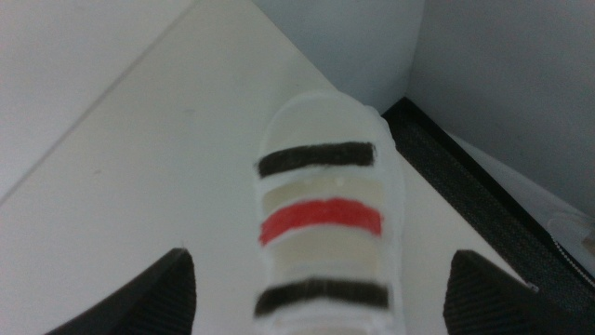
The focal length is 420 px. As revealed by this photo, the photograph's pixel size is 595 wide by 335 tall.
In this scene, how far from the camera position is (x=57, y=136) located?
0.698 feet

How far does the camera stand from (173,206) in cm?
21.1

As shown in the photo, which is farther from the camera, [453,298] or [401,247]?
[401,247]

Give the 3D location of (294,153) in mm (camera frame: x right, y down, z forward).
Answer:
(-2, -6, 190)

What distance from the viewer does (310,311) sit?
17.9 centimetres

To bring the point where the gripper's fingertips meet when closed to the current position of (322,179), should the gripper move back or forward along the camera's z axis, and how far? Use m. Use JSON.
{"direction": "forward", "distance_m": 0.067}

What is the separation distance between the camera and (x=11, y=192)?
0.713 feet

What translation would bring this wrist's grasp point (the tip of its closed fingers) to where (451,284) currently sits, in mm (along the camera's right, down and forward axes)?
(35, 1, -3)

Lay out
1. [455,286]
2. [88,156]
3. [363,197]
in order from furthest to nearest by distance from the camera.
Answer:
1. [88,156]
2. [363,197]
3. [455,286]

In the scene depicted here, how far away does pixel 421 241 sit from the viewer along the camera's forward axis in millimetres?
185

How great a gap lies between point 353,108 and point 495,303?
126 millimetres

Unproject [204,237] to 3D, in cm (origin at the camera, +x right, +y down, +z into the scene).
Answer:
(-4.5, 3.5, 20.6)

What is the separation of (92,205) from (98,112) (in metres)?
0.049

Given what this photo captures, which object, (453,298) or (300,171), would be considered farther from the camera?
(300,171)

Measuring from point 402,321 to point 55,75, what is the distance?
0.190 m

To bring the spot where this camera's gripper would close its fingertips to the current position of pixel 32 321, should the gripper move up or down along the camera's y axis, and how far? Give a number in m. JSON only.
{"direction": "down", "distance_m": 0.050}

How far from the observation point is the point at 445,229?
0.603ft

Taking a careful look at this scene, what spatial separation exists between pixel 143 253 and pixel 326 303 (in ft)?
0.319

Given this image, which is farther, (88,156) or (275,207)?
(88,156)

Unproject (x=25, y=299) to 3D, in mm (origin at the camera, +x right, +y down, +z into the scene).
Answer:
(-145, 71, 225)

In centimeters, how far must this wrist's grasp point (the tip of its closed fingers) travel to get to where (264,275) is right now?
8.5

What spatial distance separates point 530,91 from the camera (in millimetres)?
414

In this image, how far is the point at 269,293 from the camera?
18.9 cm

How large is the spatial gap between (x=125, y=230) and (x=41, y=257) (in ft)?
0.172

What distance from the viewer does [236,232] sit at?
0.666 feet

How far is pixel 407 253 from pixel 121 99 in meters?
0.163

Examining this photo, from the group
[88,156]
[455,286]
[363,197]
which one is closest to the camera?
[455,286]
